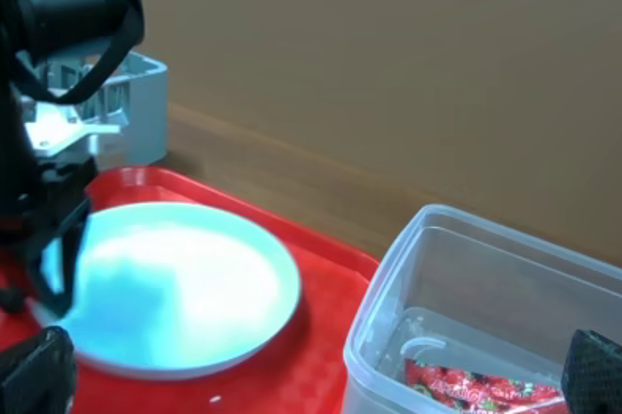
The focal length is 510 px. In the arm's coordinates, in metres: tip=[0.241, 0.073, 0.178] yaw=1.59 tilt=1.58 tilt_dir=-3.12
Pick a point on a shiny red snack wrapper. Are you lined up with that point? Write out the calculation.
Shiny red snack wrapper: at (518, 406)
Going straight down, the gripper lands: below the picture
Gap right in the picture ≈ 0.163 m
Gap up in the picture ≈ 0.160 m
Picture right, in the arm's axes = (cos(yaw), sin(yaw)) = (cos(1.59), sin(1.59)) = (-0.019, 1.000)
Picture up, in the arm's axes = (-sin(yaw), cos(yaw)) = (-1.000, -0.019)
Move = gap right × picture right + gap up × picture up = 0.163 × (-0.019, 1.000) + 0.160 × (-1.000, -0.019) = (-0.163, 0.160) m
Target = tip + move = (0.241, 0.073) + (-0.163, 0.160) = (0.078, 0.233) m
Length of the move = √((-0.163)² + 0.160²) = 0.228 m
Lined up (within 0.02 m)? 0.228 ≥ 0.02, so no
